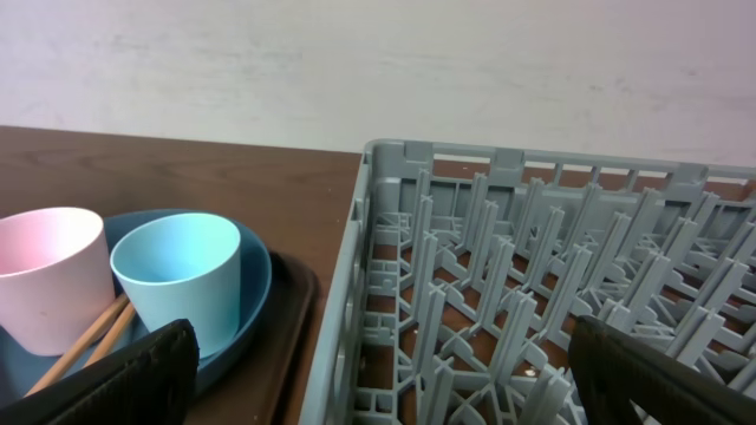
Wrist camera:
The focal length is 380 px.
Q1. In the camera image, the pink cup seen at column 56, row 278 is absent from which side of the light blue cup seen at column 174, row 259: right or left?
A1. right

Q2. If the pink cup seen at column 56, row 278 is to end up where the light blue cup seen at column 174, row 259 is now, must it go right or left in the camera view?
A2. right

